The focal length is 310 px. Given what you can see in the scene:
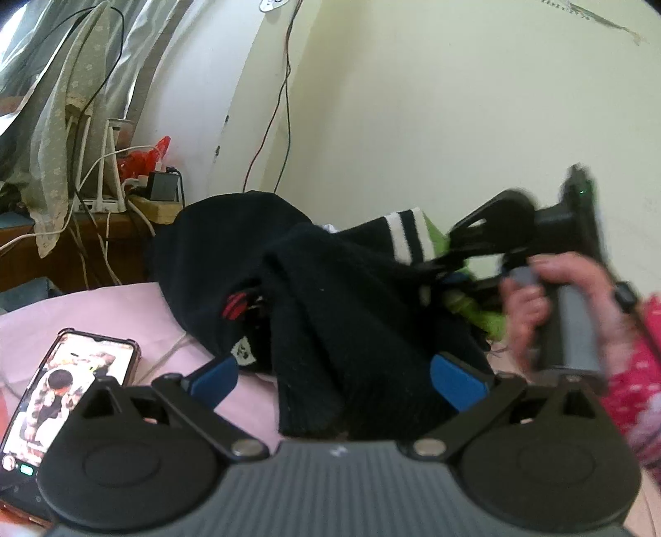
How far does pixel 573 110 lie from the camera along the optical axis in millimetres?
341

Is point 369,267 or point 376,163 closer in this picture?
point 369,267

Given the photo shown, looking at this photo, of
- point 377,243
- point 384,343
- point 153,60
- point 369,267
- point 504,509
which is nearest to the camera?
point 504,509

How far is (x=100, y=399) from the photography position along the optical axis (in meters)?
0.068

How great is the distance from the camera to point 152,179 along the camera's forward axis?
47.2 centimetres

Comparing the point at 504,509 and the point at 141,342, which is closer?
the point at 504,509

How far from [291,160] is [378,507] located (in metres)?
0.639

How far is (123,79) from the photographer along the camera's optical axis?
0.551m

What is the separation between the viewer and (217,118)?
1.624 feet

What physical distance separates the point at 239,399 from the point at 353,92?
565 millimetres

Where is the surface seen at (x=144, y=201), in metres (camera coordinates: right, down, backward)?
(-0.352, -0.148, -0.465)

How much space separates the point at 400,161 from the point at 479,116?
0.165 m

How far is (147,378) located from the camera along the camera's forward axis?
18.4 cm

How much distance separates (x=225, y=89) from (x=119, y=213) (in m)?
0.306

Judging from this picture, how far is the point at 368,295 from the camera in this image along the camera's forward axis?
0.806 ft

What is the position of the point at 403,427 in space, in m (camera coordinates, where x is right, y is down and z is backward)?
(0.044, 0.097, -0.187)

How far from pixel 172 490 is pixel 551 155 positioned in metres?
0.565

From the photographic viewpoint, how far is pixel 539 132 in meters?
0.383

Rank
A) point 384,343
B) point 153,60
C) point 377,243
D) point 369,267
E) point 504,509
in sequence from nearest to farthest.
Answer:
1. point 504,509
2. point 384,343
3. point 369,267
4. point 377,243
5. point 153,60

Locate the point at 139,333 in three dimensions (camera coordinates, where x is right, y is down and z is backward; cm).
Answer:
(-17.6, 4.4, -22.9)

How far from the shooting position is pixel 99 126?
13.97 inches

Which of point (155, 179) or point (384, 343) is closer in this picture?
point (384, 343)

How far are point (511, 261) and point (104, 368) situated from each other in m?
0.324
